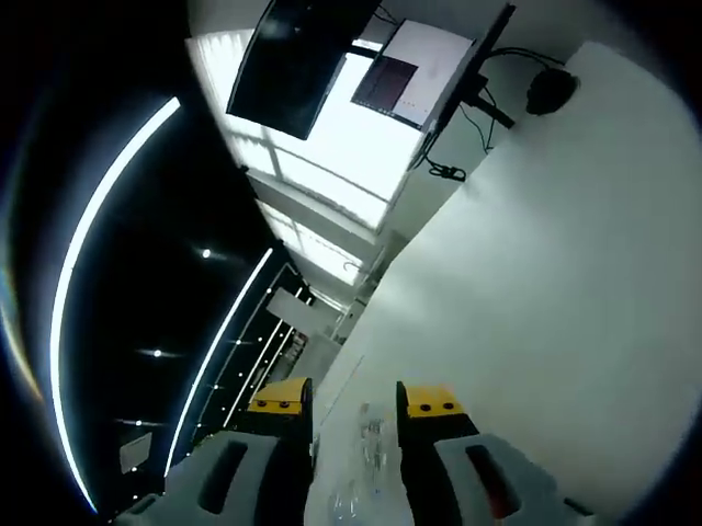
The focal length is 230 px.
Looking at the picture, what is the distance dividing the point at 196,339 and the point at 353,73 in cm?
421.0

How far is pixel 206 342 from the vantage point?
3366 millimetres

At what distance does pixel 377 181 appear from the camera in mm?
1505

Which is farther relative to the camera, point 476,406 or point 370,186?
point 370,186

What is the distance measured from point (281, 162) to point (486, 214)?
2013mm

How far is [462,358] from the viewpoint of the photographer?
16.3cm

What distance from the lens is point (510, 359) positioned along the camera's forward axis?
112 millimetres

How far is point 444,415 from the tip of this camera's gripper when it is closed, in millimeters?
61

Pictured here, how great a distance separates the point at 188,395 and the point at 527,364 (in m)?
4.912

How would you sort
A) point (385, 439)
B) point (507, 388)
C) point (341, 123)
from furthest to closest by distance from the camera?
point (341, 123)
point (385, 439)
point (507, 388)

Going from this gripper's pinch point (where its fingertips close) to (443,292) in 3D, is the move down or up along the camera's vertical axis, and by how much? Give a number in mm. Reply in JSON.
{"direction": "up", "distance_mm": 28}

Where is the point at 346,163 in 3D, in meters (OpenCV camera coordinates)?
(-0.129, -0.743, 1.495)

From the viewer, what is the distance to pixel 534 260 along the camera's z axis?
5.38 inches

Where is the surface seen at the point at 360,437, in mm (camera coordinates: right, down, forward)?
(-5, 200, 226)

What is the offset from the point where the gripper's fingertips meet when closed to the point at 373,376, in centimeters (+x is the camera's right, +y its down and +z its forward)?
(0.3, 11.1, 21.2)

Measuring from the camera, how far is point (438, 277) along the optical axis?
1.096 ft

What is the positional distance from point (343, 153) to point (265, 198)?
163.7 centimetres

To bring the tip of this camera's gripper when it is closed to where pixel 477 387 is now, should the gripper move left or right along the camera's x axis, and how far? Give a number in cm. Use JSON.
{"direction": "right", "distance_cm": 6.2}

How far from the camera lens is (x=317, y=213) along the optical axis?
7.308 ft

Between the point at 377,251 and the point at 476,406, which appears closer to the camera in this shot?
the point at 476,406

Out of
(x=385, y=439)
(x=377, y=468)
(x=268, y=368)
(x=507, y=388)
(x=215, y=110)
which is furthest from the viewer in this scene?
(x=268, y=368)

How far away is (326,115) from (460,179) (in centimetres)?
102.6

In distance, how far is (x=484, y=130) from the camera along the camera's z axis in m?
0.801

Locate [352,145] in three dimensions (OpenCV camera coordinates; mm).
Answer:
(-74, -776, 1290)

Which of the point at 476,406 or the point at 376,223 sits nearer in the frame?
the point at 476,406

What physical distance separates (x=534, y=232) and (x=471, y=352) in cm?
10.9

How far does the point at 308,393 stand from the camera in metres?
0.093
